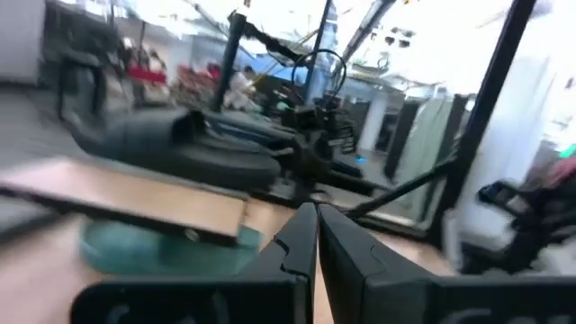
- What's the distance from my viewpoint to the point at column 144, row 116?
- 32.8 cm
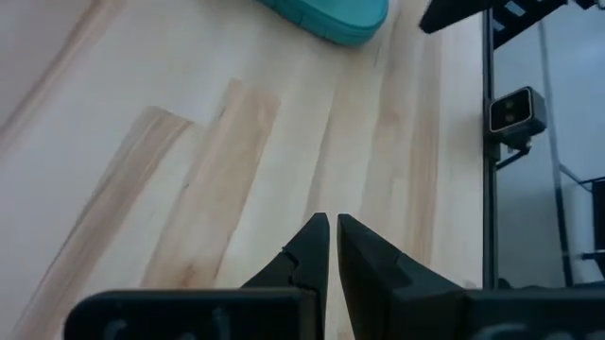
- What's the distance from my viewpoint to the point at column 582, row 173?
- 210.8 cm
